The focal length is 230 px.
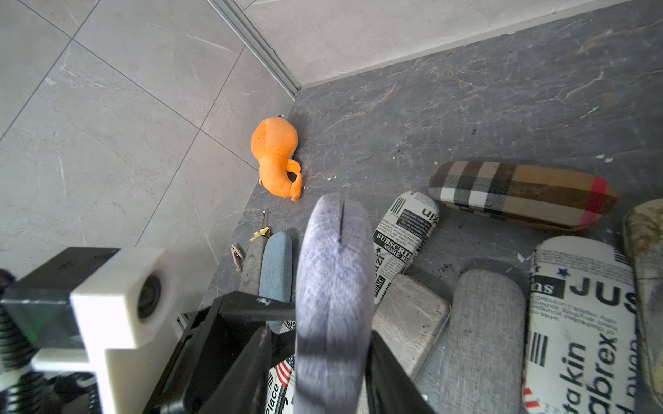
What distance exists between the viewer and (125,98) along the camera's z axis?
1.628 feet

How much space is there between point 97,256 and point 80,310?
2.7 centimetres

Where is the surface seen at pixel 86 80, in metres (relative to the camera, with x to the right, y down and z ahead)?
(-0.454, -0.231, 0.452)

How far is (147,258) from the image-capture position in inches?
3.96

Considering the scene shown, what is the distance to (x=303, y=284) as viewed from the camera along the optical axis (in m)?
0.076

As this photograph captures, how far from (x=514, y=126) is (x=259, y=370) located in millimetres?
392

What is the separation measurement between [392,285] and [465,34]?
436mm

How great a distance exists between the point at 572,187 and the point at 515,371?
0.170 meters

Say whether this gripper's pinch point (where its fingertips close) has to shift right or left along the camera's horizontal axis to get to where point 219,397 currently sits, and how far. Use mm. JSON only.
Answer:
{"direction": "left", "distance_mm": 27}

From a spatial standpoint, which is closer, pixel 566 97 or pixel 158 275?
pixel 158 275

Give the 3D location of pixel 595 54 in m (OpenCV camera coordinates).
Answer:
(0.337, -0.173, 0.283)

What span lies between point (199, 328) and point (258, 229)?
43.9 centimetres

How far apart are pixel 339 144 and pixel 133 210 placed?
491 mm

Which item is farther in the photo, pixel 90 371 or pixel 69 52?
pixel 69 52

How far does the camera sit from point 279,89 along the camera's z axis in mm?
755

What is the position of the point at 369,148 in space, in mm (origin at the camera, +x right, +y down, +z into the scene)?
(98, -107, 454)

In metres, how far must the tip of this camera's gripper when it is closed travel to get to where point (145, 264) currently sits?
0.078

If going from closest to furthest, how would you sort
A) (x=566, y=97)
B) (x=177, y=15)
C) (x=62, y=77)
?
(x=566, y=97) < (x=62, y=77) < (x=177, y=15)

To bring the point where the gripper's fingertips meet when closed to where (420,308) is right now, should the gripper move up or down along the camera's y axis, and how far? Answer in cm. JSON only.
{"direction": "down", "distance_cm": 5.6}

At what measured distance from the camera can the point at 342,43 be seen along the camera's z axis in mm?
559

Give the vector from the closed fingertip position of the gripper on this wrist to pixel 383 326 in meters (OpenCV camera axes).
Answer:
(0.077, 0.085, 0.187)

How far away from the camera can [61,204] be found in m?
0.454

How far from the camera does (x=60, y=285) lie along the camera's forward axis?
8.4 cm

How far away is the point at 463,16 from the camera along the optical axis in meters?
0.401

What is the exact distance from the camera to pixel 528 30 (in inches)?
13.58

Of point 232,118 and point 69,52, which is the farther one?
point 232,118

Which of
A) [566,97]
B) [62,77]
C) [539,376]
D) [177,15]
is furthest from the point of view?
[177,15]
